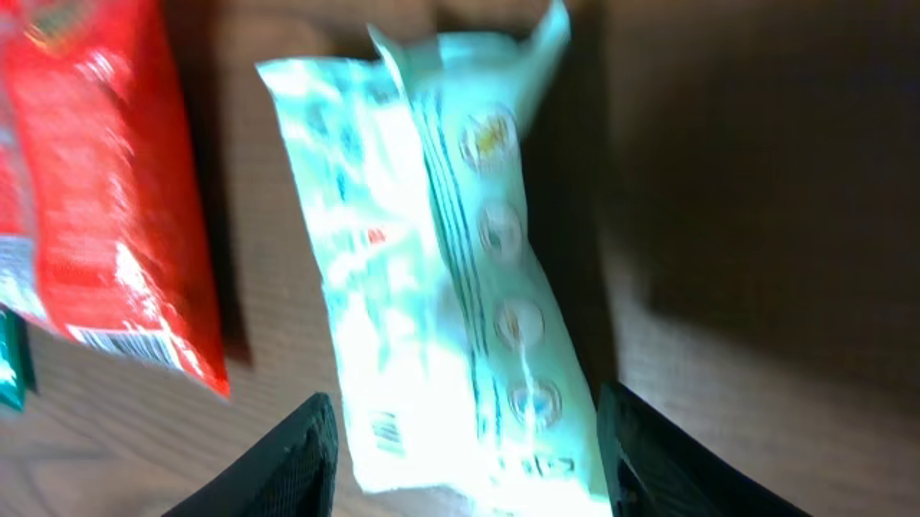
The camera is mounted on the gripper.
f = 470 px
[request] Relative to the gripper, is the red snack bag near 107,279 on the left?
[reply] yes
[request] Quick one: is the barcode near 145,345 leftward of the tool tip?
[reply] yes
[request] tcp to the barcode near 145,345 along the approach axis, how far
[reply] about 62 millimeters
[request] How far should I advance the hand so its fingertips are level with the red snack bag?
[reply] about 66 millimeters
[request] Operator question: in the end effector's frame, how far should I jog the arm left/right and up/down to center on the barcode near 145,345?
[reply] 109 millimeters left / 25 millimeters down
